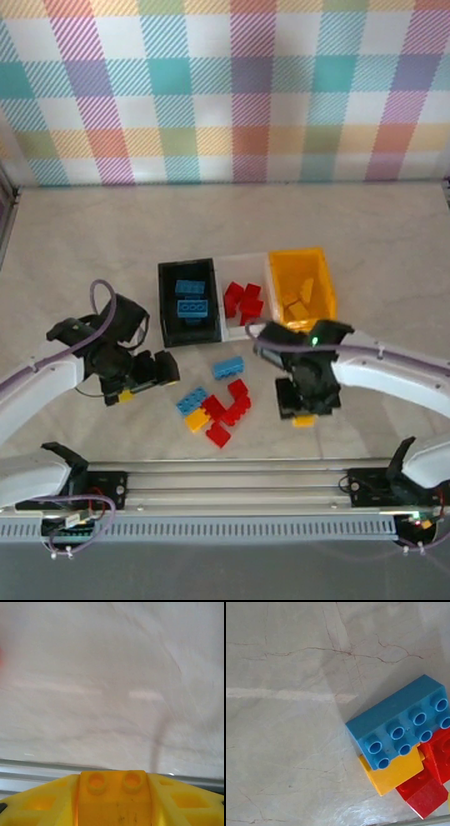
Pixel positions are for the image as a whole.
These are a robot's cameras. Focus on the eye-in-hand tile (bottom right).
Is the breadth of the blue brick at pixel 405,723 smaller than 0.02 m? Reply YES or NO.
NO
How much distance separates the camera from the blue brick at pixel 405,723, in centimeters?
That's 16.2 cm.
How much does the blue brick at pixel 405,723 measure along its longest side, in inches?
2.5 in or so.
